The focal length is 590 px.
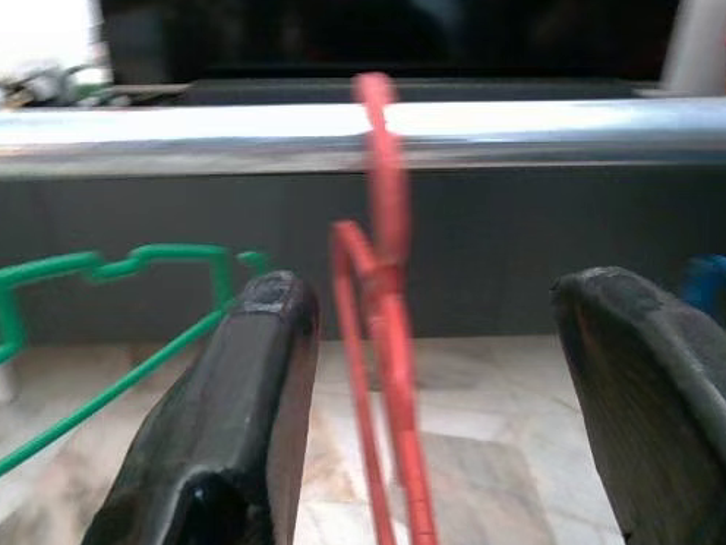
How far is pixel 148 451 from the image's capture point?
0.197 feet

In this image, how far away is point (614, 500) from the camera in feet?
0.281

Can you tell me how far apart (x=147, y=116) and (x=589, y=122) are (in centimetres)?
12.3

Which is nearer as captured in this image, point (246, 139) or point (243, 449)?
point (243, 449)

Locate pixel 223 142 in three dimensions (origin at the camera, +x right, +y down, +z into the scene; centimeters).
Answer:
(-3.8, -3.5, 16.1)

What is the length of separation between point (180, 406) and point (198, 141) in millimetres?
112

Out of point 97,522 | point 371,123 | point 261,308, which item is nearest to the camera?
point 97,522

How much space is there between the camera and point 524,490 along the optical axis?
39.68 inches

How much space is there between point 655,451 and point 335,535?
953 mm

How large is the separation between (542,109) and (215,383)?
0.444 ft

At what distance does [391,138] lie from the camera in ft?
0.520

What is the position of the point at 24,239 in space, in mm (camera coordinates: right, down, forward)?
(-486, -47, 832)

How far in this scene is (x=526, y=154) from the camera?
0.168 meters

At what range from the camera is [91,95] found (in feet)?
3.524

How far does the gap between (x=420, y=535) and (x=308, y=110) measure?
0.370ft

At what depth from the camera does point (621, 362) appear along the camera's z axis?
0.078 m

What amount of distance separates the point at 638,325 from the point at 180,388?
0.056m

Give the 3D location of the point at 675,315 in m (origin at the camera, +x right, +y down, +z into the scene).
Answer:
(0.039, 0.005, 0.074)

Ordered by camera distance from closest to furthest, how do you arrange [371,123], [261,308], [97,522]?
[97,522] < [261,308] < [371,123]

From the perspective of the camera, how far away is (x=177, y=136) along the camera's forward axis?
0.525ft

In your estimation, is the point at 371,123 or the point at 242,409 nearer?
the point at 242,409

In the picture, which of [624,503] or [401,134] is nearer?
[624,503]

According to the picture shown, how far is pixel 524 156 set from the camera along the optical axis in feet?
0.551
